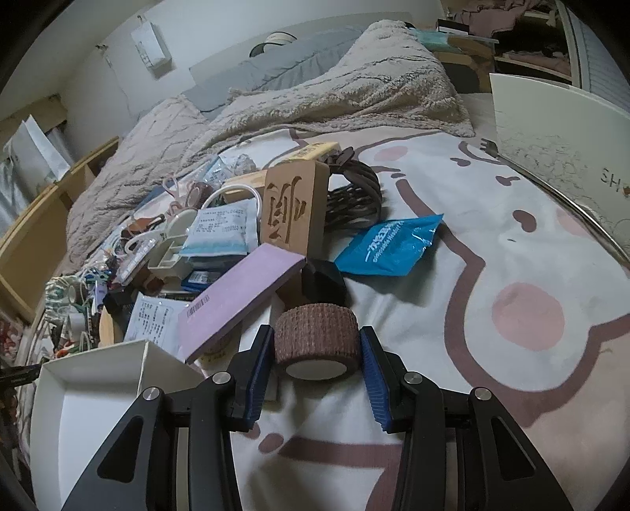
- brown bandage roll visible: true
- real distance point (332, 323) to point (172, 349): 138 millimeters
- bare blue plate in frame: false
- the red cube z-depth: no red cube in this image
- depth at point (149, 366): 95 millimeters
